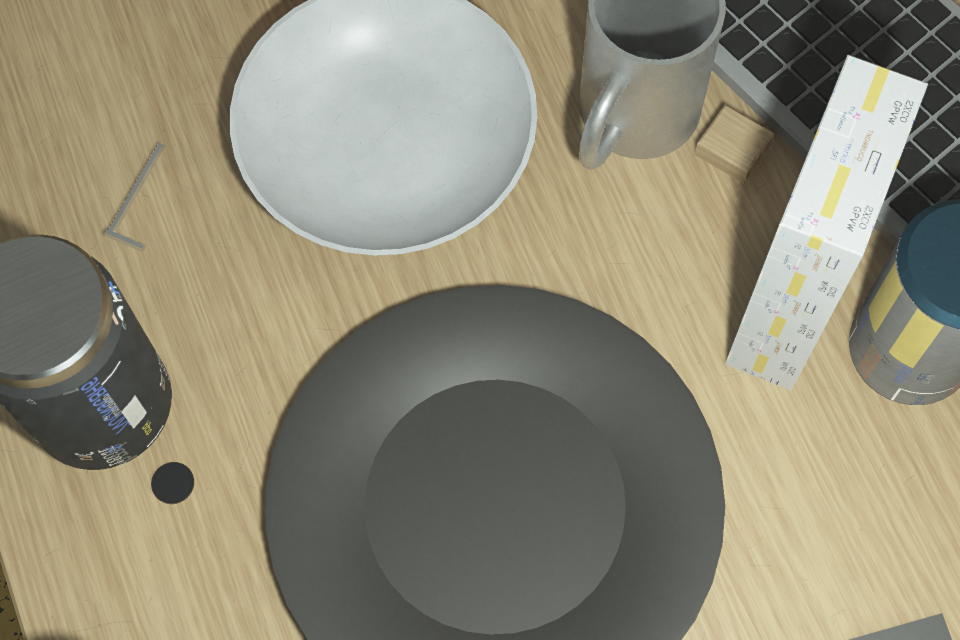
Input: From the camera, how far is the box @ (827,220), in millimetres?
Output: 701 mm
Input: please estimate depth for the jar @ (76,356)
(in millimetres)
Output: 726 mm
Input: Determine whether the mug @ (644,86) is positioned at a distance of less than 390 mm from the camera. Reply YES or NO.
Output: NO
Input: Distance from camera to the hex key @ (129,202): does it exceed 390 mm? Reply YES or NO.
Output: YES
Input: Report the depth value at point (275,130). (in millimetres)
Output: 912 mm
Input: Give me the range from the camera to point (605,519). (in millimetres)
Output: 841 mm
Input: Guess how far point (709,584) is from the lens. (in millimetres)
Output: 818 mm
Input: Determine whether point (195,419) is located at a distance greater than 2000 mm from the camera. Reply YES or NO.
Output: NO
